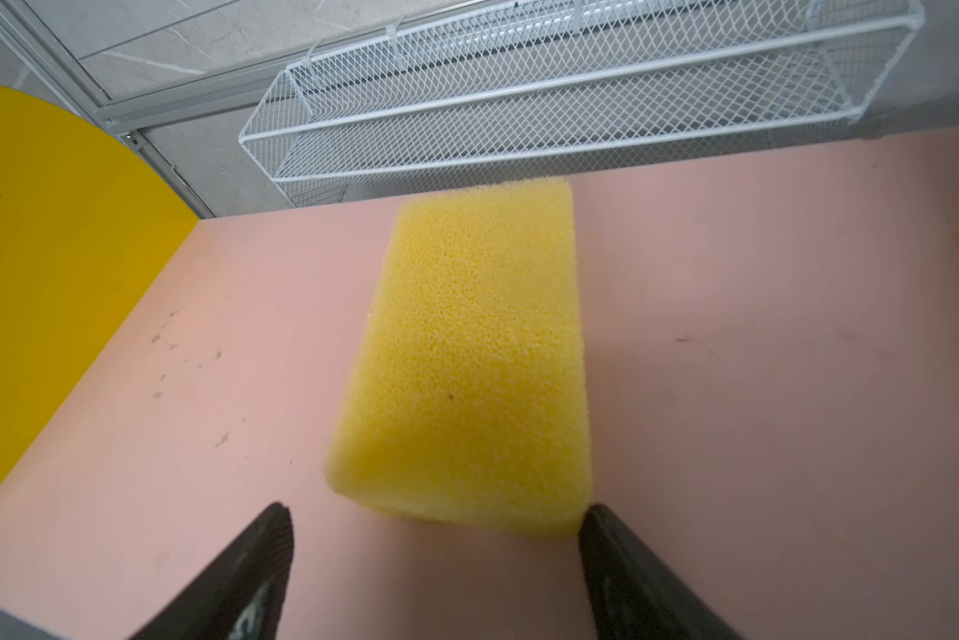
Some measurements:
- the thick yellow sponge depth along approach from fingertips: 29 millimetres.
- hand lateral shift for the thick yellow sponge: 8 millimetres to the right.
